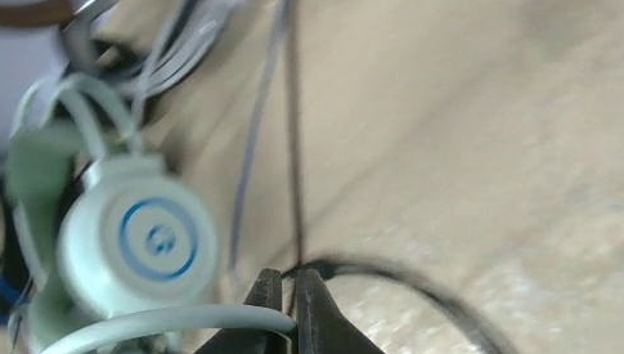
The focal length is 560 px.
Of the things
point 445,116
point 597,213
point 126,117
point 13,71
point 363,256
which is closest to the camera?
point 597,213

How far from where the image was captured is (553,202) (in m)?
0.299

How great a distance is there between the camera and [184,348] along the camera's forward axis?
41.7 cm

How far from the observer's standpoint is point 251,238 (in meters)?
0.411

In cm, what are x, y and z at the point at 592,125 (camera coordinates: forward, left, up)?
(29.2, -14.3, 2.6)

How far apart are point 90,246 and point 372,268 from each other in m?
0.172

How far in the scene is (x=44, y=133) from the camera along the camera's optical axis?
0.426 metres

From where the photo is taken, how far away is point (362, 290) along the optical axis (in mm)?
358

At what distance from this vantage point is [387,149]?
0.355 meters

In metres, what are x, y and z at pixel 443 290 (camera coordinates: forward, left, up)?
(0.328, -0.077, -0.067)

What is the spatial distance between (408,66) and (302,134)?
0.281 ft

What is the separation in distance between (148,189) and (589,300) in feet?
0.847

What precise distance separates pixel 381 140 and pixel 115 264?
178 mm

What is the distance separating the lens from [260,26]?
418 mm

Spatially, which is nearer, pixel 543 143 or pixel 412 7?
pixel 543 143

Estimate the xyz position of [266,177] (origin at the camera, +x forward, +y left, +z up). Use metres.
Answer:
(0.406, 0.033, 0.000)

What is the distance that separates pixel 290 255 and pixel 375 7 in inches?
6.84

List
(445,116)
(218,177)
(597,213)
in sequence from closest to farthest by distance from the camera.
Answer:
(597,213) < (445,116) < (218,177)

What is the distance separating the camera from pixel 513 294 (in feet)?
1.005

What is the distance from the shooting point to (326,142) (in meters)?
0.381

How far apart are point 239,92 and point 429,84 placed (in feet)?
0.493

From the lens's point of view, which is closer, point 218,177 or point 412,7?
point 412,7
